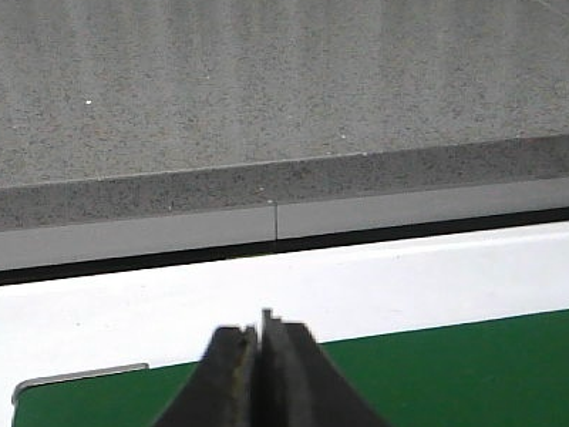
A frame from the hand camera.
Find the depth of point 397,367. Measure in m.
about 0.414 meters
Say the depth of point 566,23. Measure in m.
about 0.814 meters
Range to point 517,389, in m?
about 0.397 meters
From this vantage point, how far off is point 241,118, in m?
about 0.636 meters
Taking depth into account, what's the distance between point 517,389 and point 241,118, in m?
about 0.346 meters
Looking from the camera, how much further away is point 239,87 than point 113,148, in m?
about 0.101 meters
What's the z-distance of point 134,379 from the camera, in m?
about 0.411 meters
